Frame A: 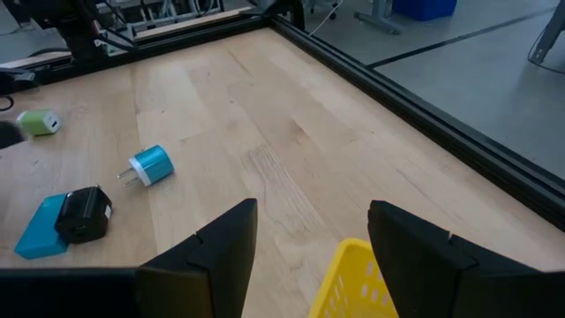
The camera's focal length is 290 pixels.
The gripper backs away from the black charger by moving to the right.
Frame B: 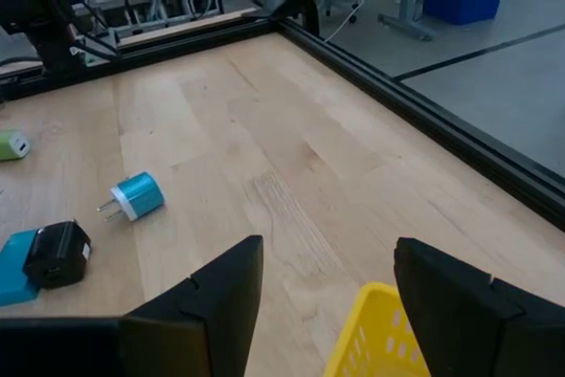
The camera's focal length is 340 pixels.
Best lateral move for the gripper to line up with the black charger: left.
